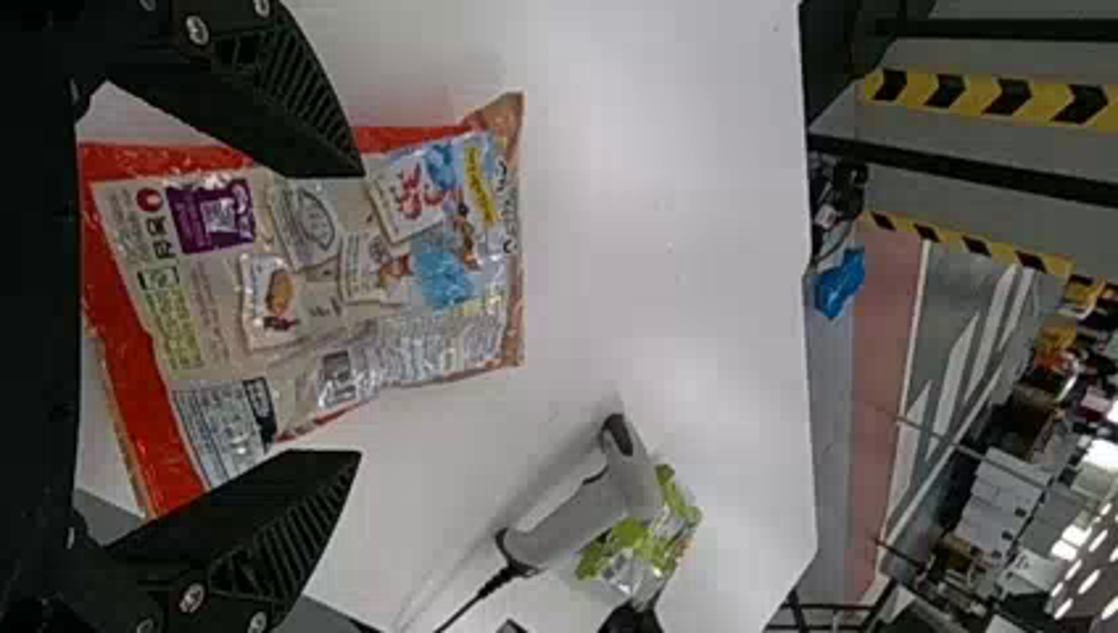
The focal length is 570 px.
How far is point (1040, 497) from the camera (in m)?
8.16
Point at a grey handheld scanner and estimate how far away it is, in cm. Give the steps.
Pixel: (618, 494)
Edge pixels: (530, 574), (646, 452)
Span in the image = sqrt((646 - 530)**2 + (574 - 452)**2) = 168 px
Actual span ~ 14.2 cm
Depth = focal length * actual span / span in the image = 570 * 14.2 / 168 = 48.2 cm
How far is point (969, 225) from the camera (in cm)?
223.3
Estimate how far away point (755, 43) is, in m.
0.47
